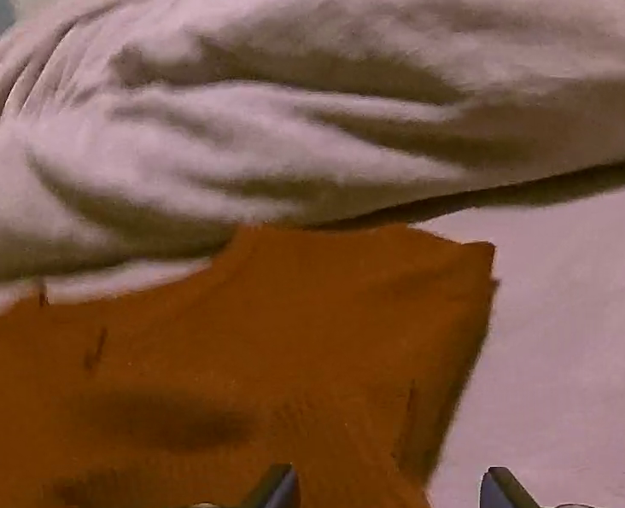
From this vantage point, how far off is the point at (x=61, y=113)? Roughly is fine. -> 21 inches.
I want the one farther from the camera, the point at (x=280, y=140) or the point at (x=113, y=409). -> The point at (x=280, y=140).
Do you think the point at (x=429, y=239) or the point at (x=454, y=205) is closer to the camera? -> The point at (x=429, y=239).
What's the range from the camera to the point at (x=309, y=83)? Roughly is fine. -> 17 inches.
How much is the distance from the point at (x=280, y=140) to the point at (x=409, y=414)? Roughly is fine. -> 9 inches.
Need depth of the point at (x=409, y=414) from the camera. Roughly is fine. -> 9 inches.
